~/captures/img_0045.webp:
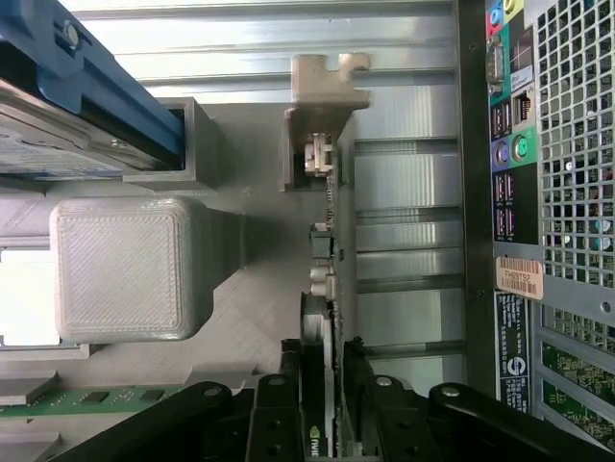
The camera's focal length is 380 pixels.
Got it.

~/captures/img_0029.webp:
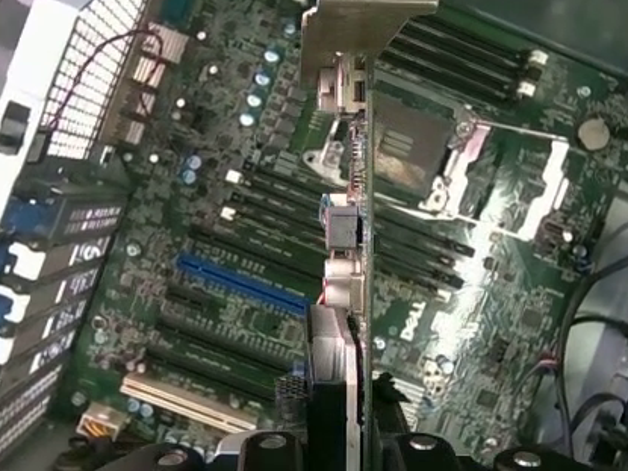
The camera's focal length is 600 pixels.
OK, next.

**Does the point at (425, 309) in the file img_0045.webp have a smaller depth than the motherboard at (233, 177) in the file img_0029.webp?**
Yes.

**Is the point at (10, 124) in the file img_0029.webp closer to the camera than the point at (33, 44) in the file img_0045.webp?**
No.

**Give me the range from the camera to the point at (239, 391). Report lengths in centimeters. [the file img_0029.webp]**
~37.3cm.

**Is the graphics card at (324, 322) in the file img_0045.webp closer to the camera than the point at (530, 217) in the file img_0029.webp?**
Yes.

